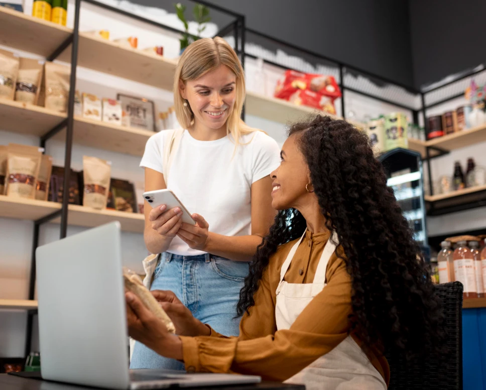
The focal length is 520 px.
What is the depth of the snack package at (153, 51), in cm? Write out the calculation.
Edges: (142, 49), (163, 54)
True span ≈ 12.7 cm
Span in the image = √((163 - 142)² + (54 - 49)²) = 22 px
Depth = focal length · true span / span in the image = 520 · 12.7 / 22 = 300.2 cm
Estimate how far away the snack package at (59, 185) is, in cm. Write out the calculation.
Edges: (61, 166), (61, 202)
True span ≈ 18.4 cm
Span in the image = 202 - 166 = 36 px
Depth = focal length · true span / span in the image = 520 · 18.4 / 36 = 265.8 cm
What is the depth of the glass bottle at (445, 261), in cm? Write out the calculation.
Edges: (444, 240), (446, 282)
True span ≈ 16.4 cm
Span in the image = √((446 - 444)² + (282 - 240)²) = 42 px
Depth = focal length · true span / span in the image = 520 · 16.4 / 42 = 203.0 cm
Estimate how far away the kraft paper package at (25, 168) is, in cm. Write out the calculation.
Edges: (23, 145), (23, 197)
True span ≈ 25.0 cm
Span in the image = 197 - 145 = 52 px
Depth = focal length · true span / span in the image = 520 · 25.0 / 52 = 250.0 cm
